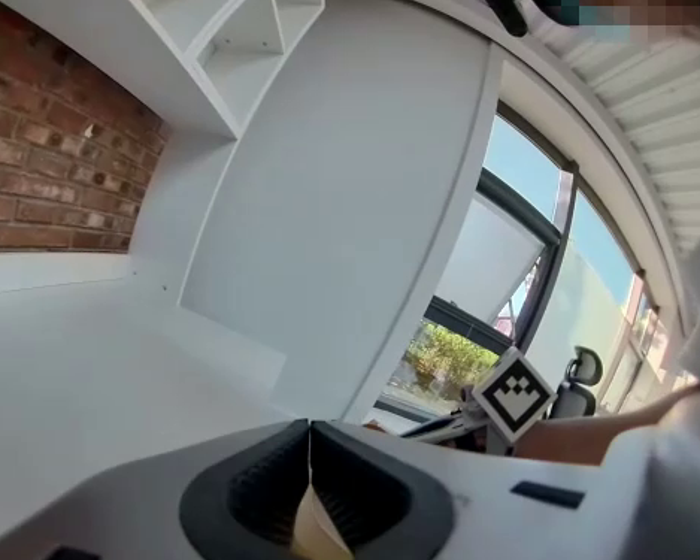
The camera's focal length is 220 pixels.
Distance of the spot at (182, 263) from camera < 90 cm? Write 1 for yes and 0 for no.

1

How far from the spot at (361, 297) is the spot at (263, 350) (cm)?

48.7 cm.

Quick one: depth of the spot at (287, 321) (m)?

0.902 m.

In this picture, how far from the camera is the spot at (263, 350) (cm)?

56.1 cm.

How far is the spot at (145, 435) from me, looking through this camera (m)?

0.163 m.

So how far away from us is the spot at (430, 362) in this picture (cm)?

143.4 cm.

